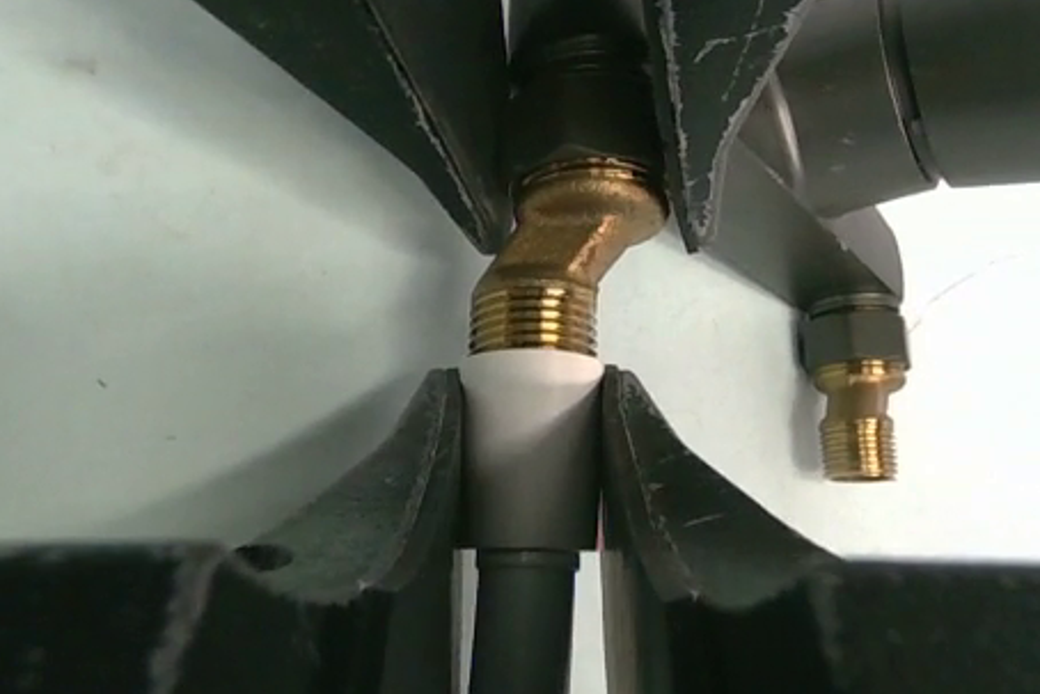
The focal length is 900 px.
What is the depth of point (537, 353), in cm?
12.9
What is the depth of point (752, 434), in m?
0.246
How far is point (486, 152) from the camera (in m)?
0.146
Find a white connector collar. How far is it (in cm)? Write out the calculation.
Position in the image: (532, 445)
Opposite edges: (526, 549), (532, 348)
Span in the image = √((532 − 526)² + (549 − 348)²) = 201 px
Real span ≈ 2.8 cm
Depth = focal length × real span ÷ span in the image = 900 × 2.8 ÷ 201 = 12.5 cm
